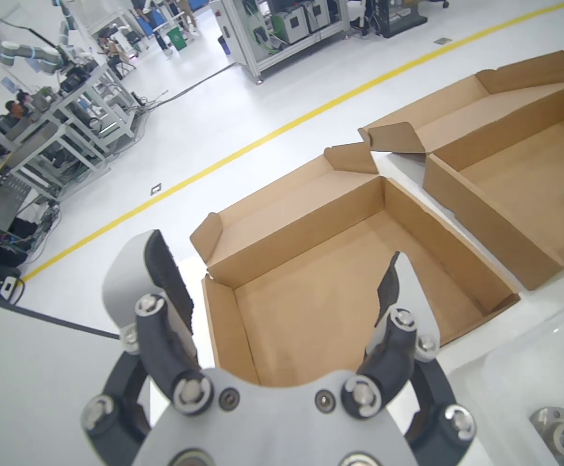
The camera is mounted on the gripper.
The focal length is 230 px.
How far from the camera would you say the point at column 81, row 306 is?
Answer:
1.61 meters.
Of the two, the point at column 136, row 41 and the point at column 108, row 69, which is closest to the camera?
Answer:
The point at column 108, row 69.
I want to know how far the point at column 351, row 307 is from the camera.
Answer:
0.31 meters.
